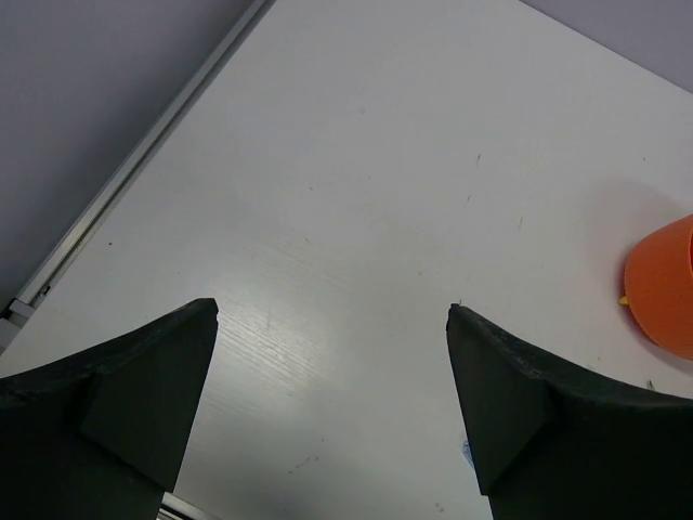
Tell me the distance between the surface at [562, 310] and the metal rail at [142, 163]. 457 mm
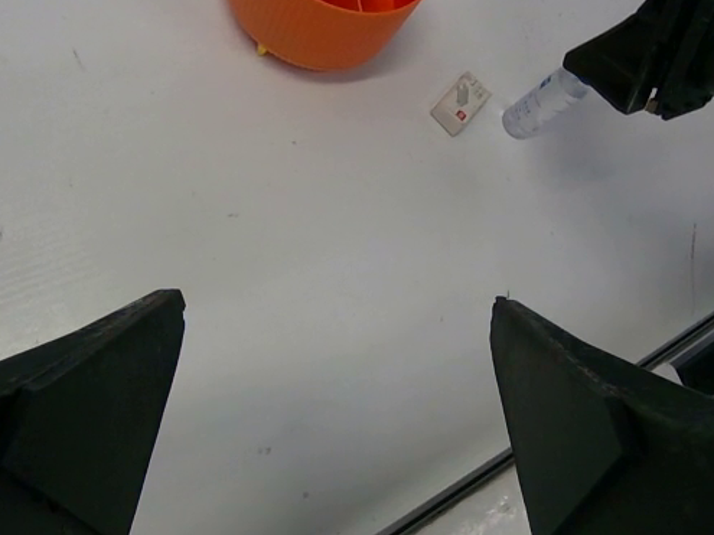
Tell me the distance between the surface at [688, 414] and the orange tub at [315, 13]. 355 mm
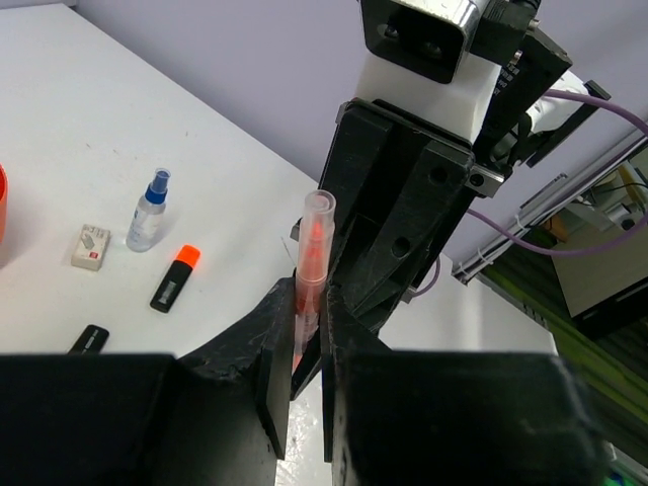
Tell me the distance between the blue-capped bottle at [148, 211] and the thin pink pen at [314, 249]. 404 mm
